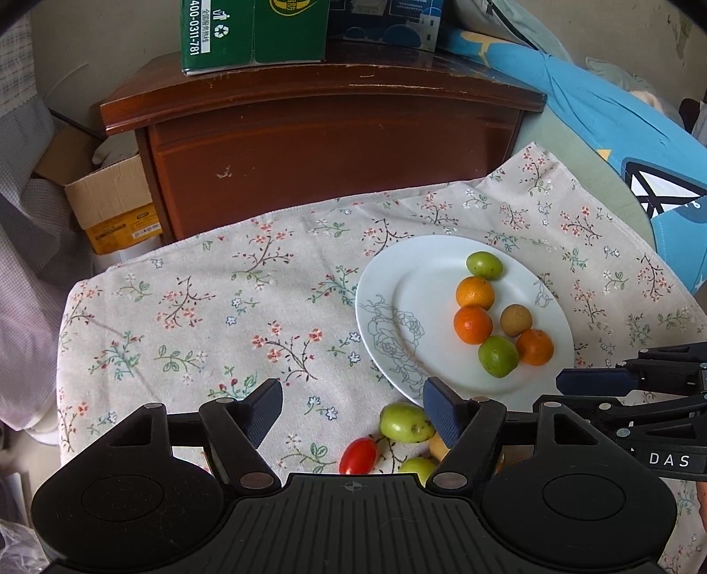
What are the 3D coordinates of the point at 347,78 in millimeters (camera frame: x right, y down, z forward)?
(-7, -192, 232)

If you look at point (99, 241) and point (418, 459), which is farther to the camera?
point (99, 241)

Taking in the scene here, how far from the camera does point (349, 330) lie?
0.262 m

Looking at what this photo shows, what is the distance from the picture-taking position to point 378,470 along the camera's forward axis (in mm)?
198

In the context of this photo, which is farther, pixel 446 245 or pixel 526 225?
pixel 526 225

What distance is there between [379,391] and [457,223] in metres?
0.239

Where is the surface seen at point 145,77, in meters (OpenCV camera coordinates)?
(-0.205, -0.223, 0.216)

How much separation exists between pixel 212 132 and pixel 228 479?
0.271 metres

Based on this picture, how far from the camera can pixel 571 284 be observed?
33.5 cm

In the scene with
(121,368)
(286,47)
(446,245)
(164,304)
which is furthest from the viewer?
(446,245)

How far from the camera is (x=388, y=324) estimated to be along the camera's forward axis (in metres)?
0.256

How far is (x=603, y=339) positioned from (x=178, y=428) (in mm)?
372

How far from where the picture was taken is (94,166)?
407 mm

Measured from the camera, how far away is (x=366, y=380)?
0.774ft

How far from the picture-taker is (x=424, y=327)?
0.267 m

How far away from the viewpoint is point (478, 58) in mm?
391

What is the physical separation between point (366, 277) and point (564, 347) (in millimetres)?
195

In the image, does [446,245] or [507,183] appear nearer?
[446,245]

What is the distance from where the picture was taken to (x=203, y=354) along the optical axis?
23.7 cm

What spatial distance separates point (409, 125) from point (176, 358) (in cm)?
31.7

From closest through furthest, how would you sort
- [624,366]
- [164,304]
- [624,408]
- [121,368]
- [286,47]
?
[624,408], [624,366], [286,47], [121,368], [164,304]

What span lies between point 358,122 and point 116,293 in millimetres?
287

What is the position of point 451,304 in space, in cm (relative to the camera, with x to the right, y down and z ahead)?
(8.6, 0.0, 28.7)
